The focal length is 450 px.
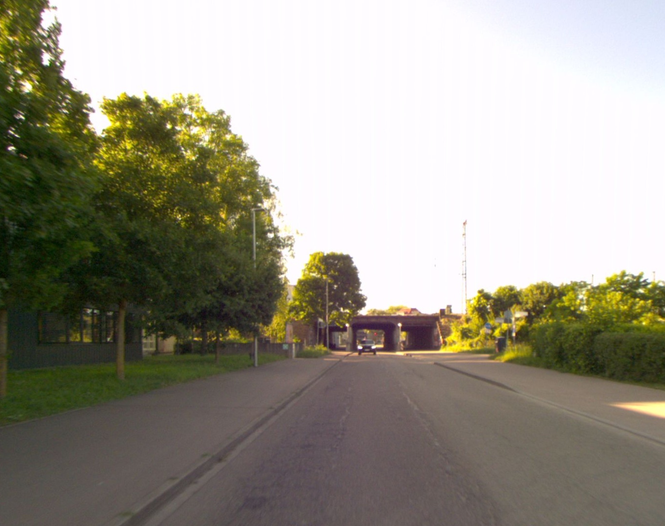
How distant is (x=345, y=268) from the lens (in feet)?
173

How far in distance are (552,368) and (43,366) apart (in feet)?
71.6

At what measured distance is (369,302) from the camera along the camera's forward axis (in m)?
56.2

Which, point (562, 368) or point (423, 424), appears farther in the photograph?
point (562, 368)

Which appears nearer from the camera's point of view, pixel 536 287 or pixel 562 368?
pixel 562 368

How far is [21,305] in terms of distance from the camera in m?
9.12

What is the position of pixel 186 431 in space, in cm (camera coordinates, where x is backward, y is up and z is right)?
(-768, -297, -257)

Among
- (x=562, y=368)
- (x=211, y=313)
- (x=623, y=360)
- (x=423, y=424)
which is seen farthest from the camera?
(x=211, y=313)

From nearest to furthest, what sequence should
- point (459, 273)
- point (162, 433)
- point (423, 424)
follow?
point (162, 433)
point (423, 424)
point (459, 273)

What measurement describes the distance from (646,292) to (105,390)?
264ft

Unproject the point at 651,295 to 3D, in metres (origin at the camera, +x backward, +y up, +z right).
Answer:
(-67.94, -5.05, 50.57)

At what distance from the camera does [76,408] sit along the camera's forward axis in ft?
31.1

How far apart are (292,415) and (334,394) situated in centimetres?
370

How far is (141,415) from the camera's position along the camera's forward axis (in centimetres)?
928

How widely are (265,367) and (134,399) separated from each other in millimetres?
12918

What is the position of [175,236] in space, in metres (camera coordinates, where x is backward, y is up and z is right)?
(-13.90, 0.70, -4.59)

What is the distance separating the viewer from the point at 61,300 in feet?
32.4

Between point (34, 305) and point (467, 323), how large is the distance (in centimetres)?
6405

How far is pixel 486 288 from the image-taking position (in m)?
66.1

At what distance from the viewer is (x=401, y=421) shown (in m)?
8.85

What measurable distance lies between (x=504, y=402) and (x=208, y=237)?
9.86m

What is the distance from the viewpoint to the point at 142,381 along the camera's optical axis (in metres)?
13.8

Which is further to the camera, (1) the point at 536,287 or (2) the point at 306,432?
(1) the point at 536,287
